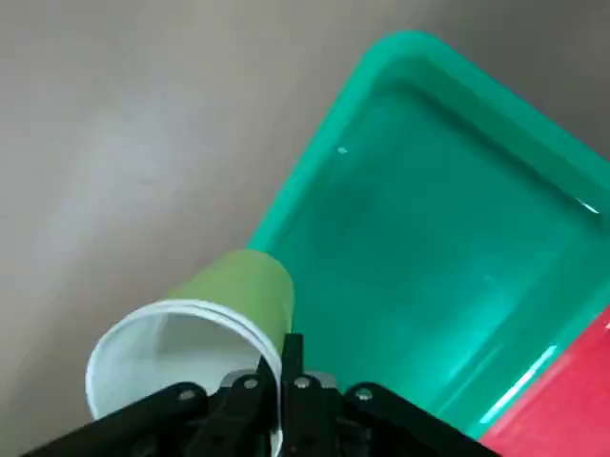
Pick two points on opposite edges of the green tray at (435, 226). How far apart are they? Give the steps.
Real size ≈ 23.5 cm
Edges: (304, 153), (568, 343)
Size in the image = √((568 - 304)² + (343 - 153)²) = 325 px
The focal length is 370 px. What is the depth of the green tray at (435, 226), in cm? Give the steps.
Depth = focal length · real size / size in the image = 370 · 23.5 / 325 = 26.8 cm
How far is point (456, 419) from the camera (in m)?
0.295
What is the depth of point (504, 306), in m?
0.295
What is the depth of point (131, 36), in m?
0.254
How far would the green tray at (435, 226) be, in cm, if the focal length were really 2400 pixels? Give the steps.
Depth = focal length · real size / size in the image = 2400 · 23.5 / 325 = 173.5 cm
